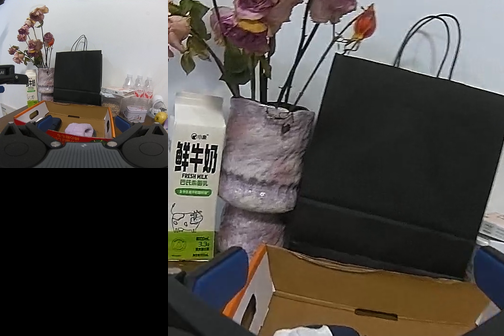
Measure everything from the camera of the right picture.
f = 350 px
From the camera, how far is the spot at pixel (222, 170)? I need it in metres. 0.490 m
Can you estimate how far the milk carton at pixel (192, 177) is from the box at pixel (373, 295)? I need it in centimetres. 29.0 cm
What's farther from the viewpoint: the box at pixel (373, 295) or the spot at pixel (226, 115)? the spot at pixel (226, 115)
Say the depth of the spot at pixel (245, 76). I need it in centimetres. 46.7 cm
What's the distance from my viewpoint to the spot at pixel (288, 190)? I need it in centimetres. 50.1 cm
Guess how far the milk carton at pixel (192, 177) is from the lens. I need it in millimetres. 454 mm
